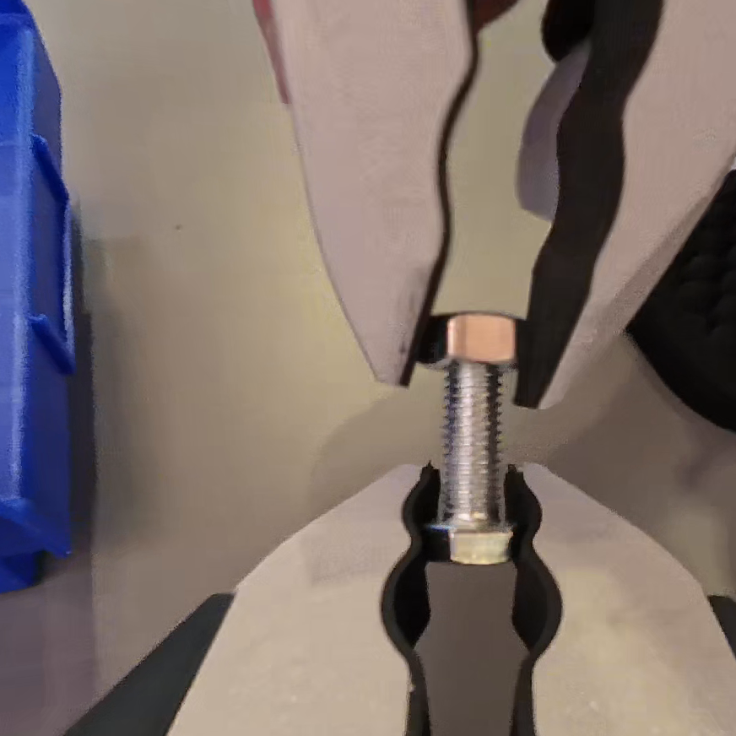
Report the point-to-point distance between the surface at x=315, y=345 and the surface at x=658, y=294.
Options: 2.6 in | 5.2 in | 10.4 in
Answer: 5.2 in
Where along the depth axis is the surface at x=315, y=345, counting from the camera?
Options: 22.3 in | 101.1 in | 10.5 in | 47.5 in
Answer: 10.5 in
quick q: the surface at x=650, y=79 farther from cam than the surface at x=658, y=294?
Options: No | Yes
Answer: No
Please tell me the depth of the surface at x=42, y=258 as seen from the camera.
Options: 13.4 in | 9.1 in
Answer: 9.1 in
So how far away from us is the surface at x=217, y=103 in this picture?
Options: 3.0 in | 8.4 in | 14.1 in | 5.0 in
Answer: 14.1 in
